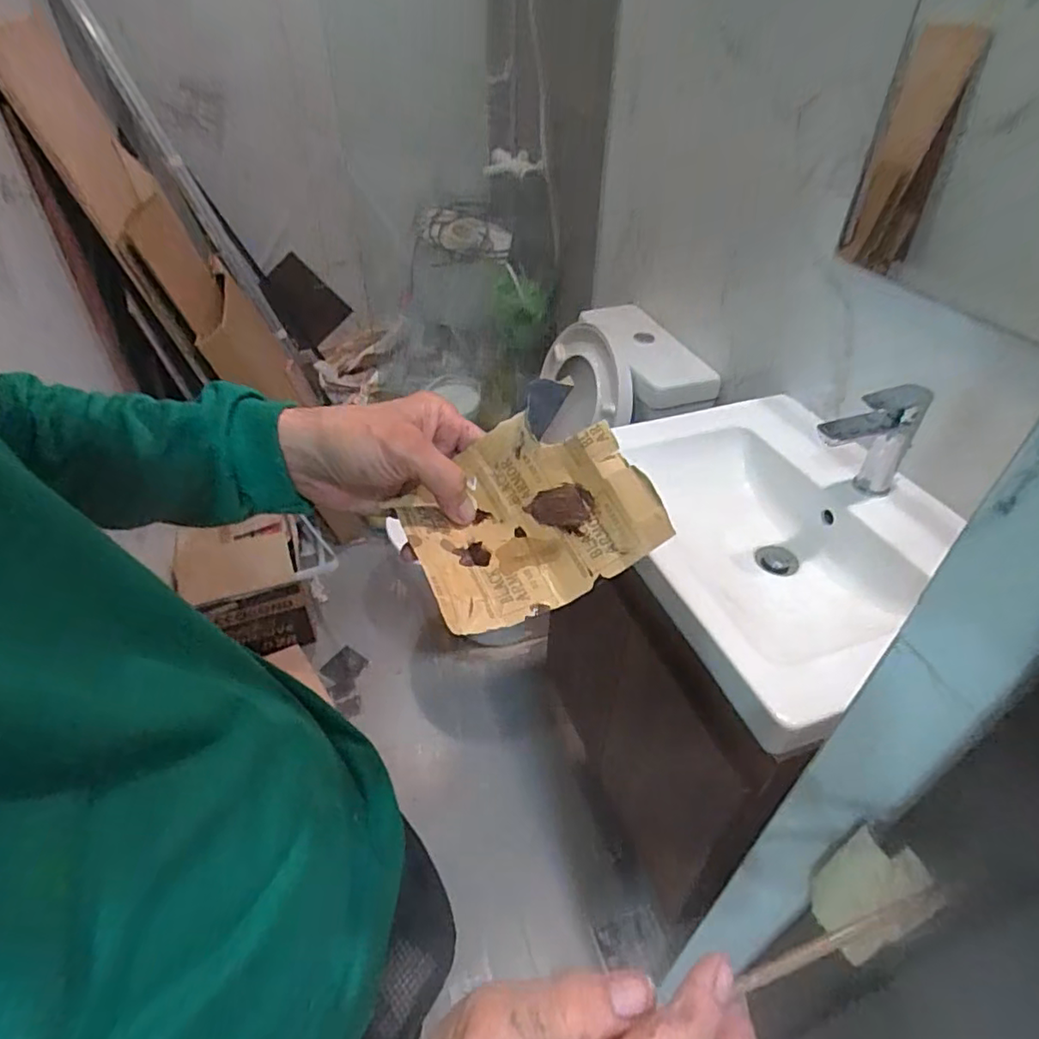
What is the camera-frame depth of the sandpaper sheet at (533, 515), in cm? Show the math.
Edges: (434, 599), (644, 473)
Actual size across the view: about 13.7 cm
Size in pixels = sqrt((644 - 434)^2 + (599 - 473)^2) = 245 px
Focal length: about 610 px
Depth = focal length * actual size / size in pixels = 610 * 13.7 / 245 = 34.1 cm
